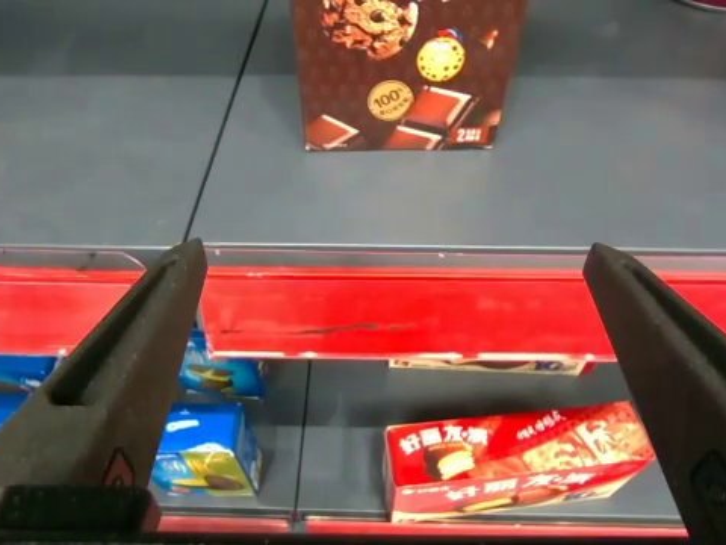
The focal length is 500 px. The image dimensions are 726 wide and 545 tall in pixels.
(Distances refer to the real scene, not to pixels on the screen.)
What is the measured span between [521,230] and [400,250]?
5.1 cm

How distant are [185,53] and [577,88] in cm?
22.6

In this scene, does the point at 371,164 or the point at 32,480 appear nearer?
the point at 32,480

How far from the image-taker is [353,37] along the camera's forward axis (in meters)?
0.190

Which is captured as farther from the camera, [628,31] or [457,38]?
[628,31]

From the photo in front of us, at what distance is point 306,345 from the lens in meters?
0.203

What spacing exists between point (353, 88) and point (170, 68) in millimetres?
137

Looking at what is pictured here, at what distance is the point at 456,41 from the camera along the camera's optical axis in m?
0.192

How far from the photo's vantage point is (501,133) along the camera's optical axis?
23.9cm

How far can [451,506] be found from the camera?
460 millimetres

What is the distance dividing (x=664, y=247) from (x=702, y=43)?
0.596 feet

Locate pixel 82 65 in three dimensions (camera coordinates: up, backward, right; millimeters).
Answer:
(121, -287, -164)

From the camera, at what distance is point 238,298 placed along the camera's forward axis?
19.5 centimetres

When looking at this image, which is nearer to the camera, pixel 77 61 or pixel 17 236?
pixel 17 236

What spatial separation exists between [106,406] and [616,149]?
23.6 centimetres

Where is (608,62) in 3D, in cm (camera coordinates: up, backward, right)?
(12.0, -27.9, 14.0)

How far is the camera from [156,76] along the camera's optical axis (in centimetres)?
27.9

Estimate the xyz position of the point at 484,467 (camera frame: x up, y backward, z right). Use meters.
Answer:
(-0.167, -0.423, 0.104)

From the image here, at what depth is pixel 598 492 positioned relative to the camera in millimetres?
477

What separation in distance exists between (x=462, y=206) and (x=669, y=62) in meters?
0.176

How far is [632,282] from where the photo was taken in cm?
10.6

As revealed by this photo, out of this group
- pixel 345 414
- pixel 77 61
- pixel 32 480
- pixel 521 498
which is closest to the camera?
pixel 32 480

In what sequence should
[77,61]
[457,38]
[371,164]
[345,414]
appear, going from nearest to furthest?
1. [457,38]
2. [371,164]
3. [77,61]
4. [345,414]
